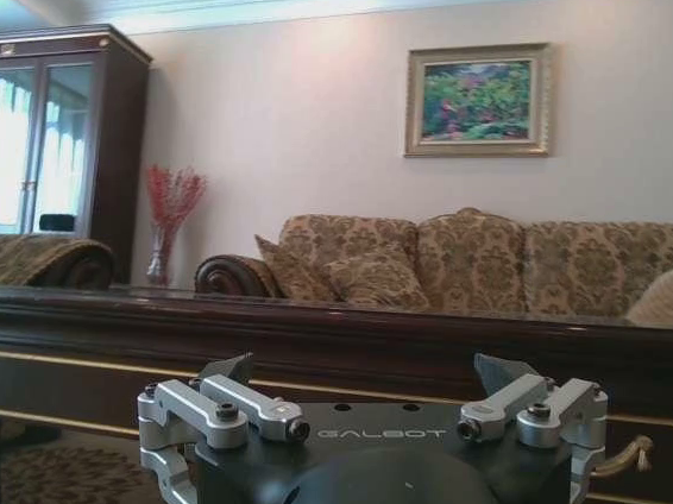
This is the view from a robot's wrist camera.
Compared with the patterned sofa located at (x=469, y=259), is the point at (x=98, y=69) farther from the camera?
Yep.
